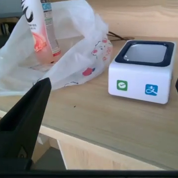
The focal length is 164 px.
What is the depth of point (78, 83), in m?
0.334
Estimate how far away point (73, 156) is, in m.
0.255
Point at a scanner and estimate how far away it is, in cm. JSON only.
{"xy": [143, 71], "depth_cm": 24.9}
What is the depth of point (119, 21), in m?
0.631
